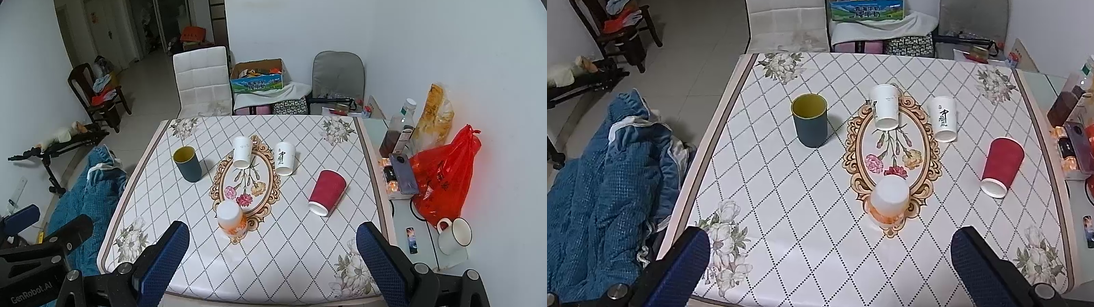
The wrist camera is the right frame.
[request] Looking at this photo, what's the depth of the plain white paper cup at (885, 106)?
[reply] Approx. 64.4 centimeters.
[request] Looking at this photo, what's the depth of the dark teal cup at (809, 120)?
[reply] Approx. 56.9 centimeters.
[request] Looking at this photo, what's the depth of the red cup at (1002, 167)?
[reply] Approx. 52.0 centimeters.
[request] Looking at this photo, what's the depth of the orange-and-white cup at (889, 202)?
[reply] Approx. 47.3 centimeters.
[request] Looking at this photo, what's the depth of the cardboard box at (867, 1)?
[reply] Approx. 120.3 centimeters.
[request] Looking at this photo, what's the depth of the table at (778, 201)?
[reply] Approx. 57.4 centimeters.
